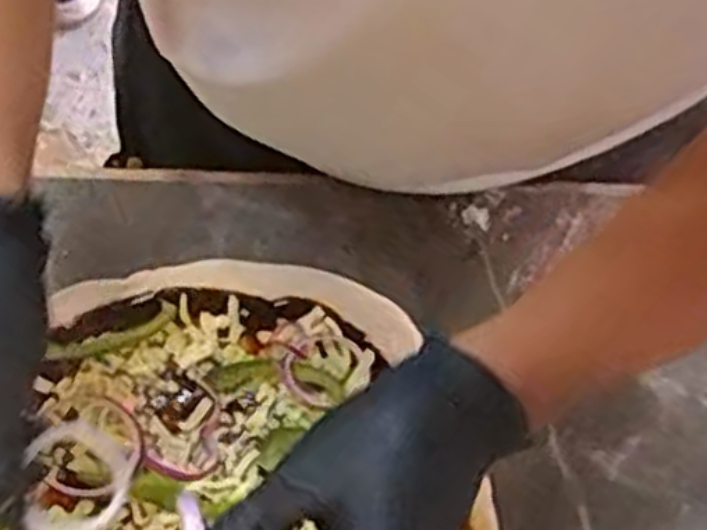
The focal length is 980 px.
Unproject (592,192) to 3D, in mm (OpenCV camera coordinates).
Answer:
(131, -39, 582)

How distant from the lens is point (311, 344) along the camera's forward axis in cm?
52.8

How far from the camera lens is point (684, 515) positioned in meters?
0.55

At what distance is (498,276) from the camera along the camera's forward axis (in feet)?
1.85

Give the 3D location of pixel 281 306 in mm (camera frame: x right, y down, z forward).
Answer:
(-40, 23, 534)

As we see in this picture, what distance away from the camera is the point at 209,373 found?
52.0cm

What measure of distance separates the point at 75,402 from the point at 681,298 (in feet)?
0.97

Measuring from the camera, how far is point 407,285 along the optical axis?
55.4cm

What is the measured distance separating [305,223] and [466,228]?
90 millimetres

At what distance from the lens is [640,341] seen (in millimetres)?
416

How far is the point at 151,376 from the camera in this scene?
51.7 centimetres

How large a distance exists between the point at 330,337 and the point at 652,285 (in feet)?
0.58

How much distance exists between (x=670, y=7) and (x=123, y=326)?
0.31 metres

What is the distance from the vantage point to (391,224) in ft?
1.87

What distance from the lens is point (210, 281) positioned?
534mm

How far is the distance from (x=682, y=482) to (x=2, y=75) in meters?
0.41

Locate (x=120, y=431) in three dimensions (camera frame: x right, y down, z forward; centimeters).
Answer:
(-12.3, 8.8, 50.3)
